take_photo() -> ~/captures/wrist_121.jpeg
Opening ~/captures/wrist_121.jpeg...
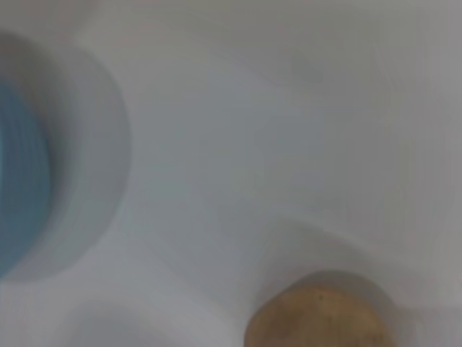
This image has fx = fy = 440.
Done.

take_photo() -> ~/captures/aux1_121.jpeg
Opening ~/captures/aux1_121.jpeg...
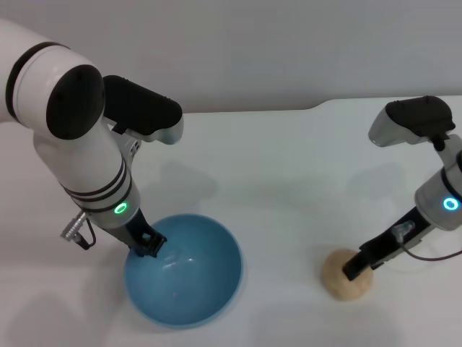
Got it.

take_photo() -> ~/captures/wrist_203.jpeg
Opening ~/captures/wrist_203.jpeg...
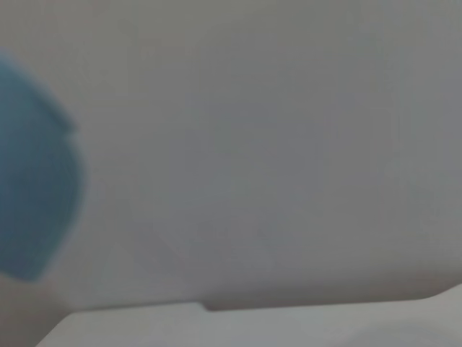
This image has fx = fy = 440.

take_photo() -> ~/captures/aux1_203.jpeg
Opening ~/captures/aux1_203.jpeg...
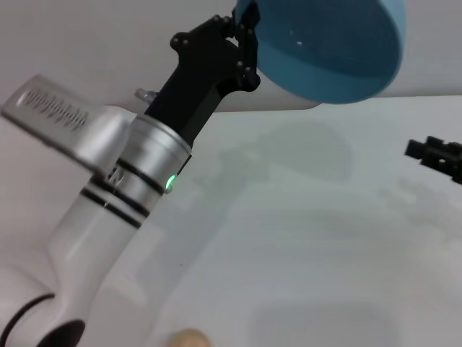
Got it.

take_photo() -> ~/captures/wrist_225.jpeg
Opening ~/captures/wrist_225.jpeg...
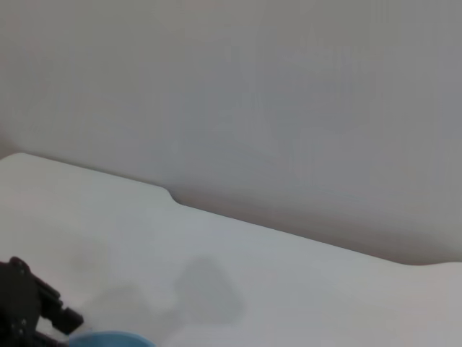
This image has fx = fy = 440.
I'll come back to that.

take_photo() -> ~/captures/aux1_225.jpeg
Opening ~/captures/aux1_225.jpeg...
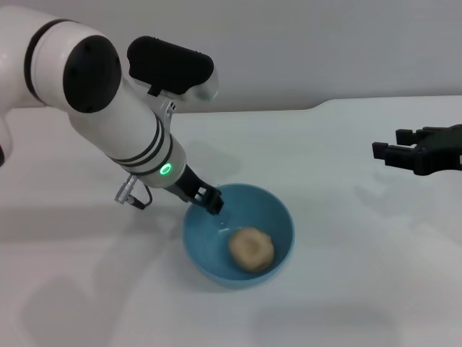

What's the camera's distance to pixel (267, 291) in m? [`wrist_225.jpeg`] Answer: 0.447
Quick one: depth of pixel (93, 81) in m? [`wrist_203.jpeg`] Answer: 0.487
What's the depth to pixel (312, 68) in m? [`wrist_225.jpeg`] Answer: 0.391
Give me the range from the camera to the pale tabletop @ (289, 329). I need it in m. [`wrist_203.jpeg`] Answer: 0.510
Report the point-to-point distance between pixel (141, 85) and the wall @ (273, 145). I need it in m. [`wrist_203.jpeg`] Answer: 0.154
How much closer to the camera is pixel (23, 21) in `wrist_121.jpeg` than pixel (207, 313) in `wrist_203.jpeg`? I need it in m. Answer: 0.339
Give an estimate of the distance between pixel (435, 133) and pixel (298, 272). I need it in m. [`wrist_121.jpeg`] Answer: 0.093
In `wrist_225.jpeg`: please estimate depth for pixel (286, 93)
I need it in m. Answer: 0.422
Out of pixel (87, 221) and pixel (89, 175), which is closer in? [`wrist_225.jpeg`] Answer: pixel (87, 221)
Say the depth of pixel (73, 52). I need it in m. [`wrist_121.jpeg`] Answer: 0.265
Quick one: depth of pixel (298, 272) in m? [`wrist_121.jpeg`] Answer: 0.219
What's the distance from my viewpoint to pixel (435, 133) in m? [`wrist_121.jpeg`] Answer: 0.206
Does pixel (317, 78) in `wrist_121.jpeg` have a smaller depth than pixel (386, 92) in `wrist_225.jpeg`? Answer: yes
